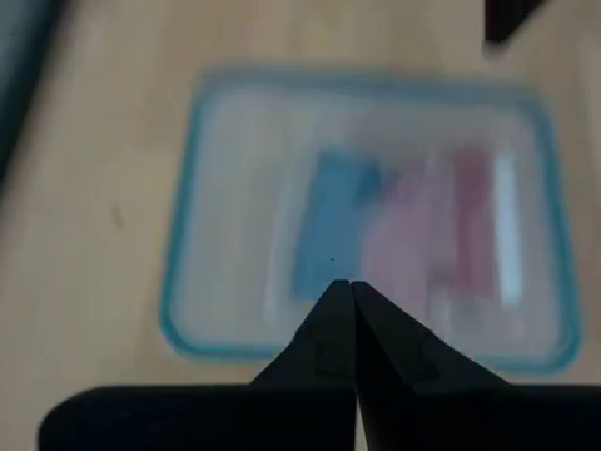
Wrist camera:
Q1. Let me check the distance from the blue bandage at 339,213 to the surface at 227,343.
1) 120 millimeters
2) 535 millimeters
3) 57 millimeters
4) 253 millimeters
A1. 1

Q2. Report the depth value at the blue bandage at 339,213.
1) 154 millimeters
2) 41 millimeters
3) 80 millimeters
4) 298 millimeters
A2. 4

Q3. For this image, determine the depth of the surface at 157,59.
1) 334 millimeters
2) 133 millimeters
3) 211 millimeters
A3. 1

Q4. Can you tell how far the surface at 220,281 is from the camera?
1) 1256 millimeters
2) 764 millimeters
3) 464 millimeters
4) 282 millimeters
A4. 4

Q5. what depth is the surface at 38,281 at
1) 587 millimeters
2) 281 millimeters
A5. 2

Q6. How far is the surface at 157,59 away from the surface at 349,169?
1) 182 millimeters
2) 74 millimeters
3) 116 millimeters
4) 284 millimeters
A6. 1

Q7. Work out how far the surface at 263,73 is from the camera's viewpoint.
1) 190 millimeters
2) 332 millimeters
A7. 2

